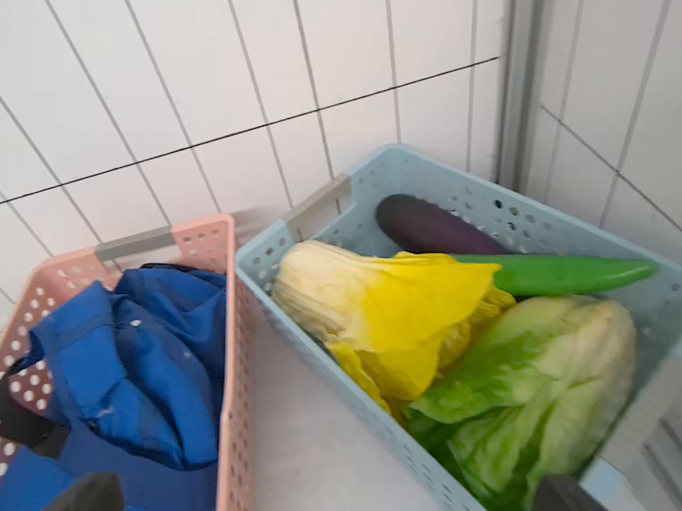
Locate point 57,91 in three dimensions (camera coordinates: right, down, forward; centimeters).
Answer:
(-24.8, -13.4, 36.7)

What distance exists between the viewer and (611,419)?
0.937 feet

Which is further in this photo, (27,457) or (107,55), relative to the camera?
(107,55)

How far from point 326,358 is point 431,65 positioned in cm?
27.2

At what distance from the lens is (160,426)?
0.283 meters

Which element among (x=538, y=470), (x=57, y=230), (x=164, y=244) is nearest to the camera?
(x=538, y=470)

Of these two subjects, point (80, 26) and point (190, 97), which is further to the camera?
point (190, 97)

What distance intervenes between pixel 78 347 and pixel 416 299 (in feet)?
0.758

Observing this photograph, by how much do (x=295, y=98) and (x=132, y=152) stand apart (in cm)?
16.8

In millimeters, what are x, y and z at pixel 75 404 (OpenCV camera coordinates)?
(-182, 95, 290)

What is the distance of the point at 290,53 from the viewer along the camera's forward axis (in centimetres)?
37.7

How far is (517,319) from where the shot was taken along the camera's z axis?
1.032ft

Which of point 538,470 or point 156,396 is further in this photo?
point 156,396

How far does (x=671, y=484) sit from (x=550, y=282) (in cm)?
14.7

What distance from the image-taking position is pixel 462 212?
0.426m

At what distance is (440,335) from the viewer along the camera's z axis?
10.72 inches

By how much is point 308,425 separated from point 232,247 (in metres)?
0.157

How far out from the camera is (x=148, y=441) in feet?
0.928

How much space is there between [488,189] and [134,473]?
34.0 centimetres

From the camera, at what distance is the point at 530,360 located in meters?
0.270

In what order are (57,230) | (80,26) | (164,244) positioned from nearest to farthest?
(80,26) < (164,244) < (57,230)

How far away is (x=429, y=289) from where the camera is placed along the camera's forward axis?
0.931ft

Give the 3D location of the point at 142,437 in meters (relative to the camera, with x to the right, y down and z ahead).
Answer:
(-0.132, 0.112, 0.282)
